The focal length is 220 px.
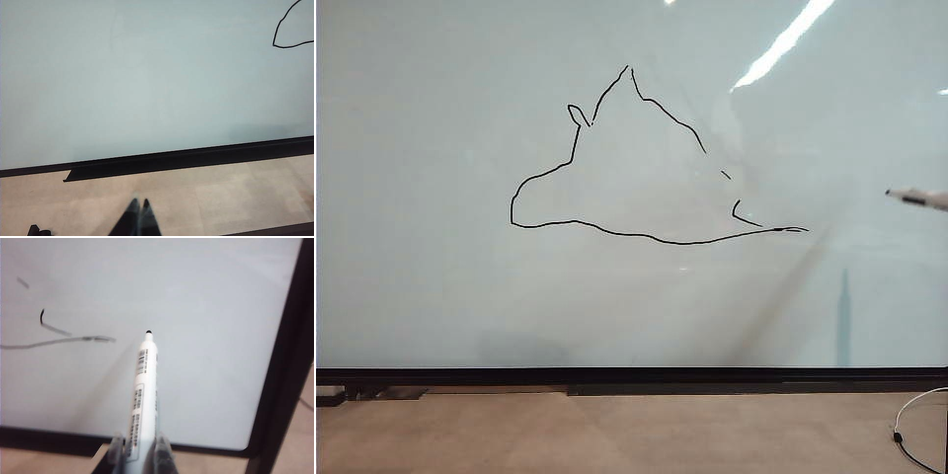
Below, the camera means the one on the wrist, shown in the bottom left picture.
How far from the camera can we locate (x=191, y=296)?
22.8 cm

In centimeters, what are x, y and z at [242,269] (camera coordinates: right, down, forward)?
(7.7, -8.0, 20.8)

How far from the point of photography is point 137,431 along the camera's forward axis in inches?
3.81

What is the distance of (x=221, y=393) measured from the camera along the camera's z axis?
0.924 ft

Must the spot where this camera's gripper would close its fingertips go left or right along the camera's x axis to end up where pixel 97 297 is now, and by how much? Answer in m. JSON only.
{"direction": "left", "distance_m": 0.059}

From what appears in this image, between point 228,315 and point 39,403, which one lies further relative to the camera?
point 39,403

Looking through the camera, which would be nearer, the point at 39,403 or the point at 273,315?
the point at 273,315

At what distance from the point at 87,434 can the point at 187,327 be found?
24.4cm

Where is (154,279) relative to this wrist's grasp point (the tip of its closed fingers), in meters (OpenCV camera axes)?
(0.004, -0.113, 0.129)

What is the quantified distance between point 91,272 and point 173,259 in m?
0.084

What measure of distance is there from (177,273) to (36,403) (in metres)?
0.283

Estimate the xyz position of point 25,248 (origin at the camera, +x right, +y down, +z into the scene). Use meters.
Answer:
(-0.137, -0.108, 0.227)

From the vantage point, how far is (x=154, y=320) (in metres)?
0.247

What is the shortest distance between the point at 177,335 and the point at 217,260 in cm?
8.6

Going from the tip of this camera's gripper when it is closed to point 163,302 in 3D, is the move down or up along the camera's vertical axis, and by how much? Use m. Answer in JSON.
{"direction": "up", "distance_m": 0.093}

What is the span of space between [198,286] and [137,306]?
0.221 feet

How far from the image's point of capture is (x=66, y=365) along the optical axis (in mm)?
296

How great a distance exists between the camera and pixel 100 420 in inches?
13.39

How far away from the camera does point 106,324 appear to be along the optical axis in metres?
0.258

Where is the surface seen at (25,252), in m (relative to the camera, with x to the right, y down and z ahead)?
(-0.138, -0.105, 0.229)

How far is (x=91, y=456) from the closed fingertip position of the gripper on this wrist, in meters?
0.314

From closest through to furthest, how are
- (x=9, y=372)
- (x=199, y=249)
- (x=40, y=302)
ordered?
(x=199, y=249)
(x=40, y=302)
(x=9, y=372)

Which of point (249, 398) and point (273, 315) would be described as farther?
point (249, 398)

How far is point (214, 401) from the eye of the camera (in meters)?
0.290

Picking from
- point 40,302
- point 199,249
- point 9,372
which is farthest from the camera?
point 9,372

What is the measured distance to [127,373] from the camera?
0.289 meters
